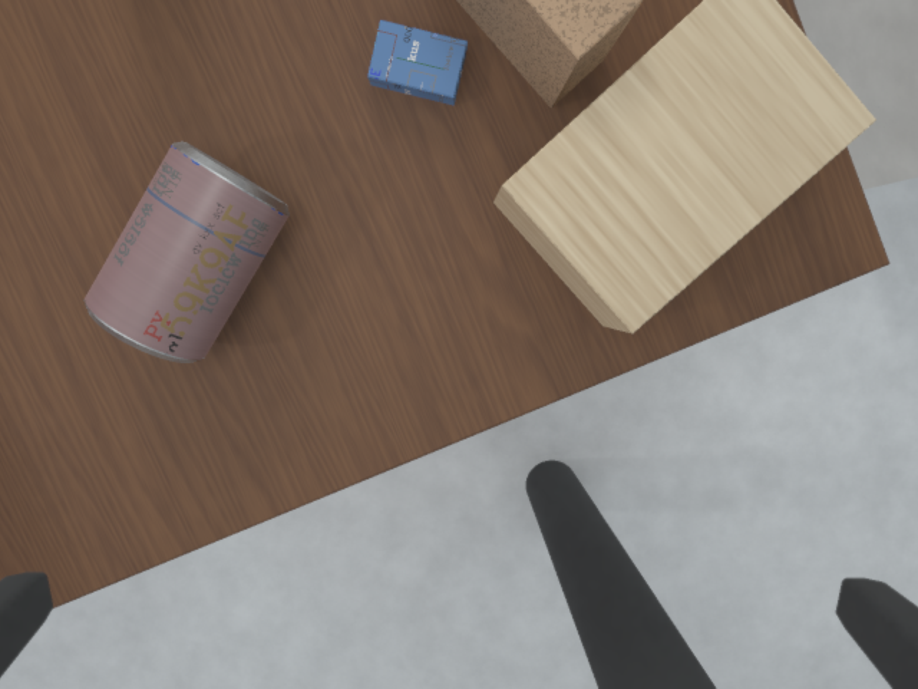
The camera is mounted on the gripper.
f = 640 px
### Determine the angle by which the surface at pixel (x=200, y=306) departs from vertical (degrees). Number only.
40

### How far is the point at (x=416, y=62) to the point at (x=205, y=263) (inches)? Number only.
6.8

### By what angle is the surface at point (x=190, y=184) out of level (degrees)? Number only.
8

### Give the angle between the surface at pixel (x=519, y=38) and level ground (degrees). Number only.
90

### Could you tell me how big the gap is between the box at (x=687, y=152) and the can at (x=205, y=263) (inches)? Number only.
4.8

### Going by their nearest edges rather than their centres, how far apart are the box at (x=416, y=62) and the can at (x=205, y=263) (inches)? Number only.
3.6

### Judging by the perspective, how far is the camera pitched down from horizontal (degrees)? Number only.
85

